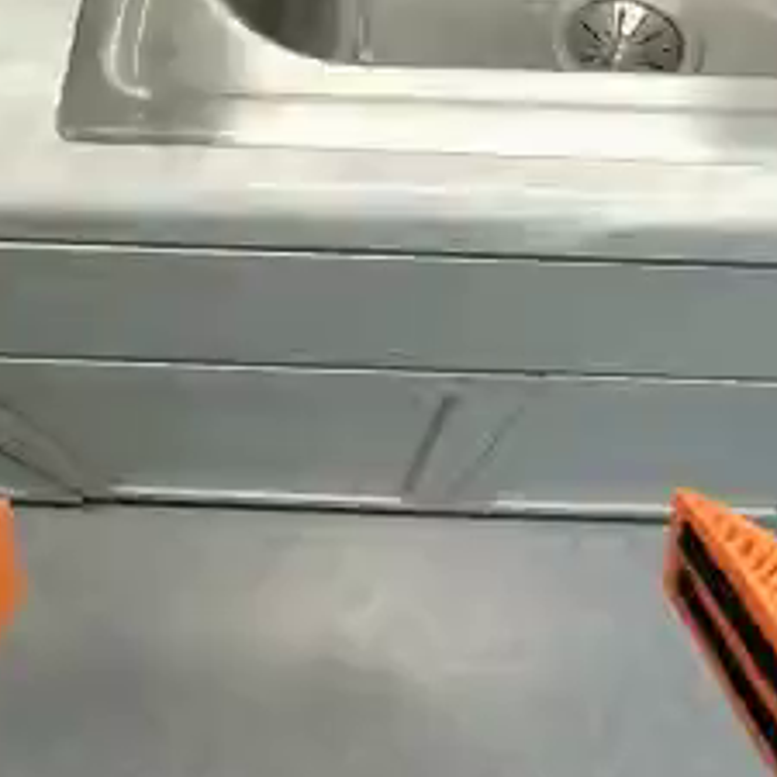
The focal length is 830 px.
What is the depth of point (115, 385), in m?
0.57
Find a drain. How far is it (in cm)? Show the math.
Location: (616, 32)
Edges: (561, 32), (682, 32)
Apparent size = 682 - 561 = 121 px
Real size: about 9.0 cm
Depth = focal length * real size / apparent size = 830 * 9.0 / 121 = 61.7 cm
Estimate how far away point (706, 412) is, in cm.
59.2
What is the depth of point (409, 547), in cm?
110.3
